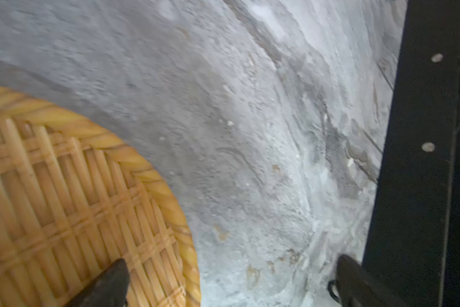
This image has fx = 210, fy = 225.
(1) How far are the gripper fingertips from the yellow woven plate at (36, 199) (millimeters)? Number only.
Solution: 82
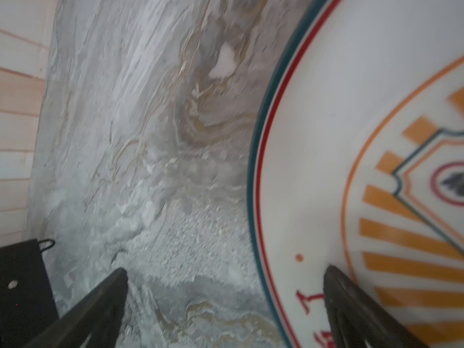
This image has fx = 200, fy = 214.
(2) How far are the gripper fingertips from the sunburst plate at (388, 110) (millimeters)? Number only.
Solution: 97
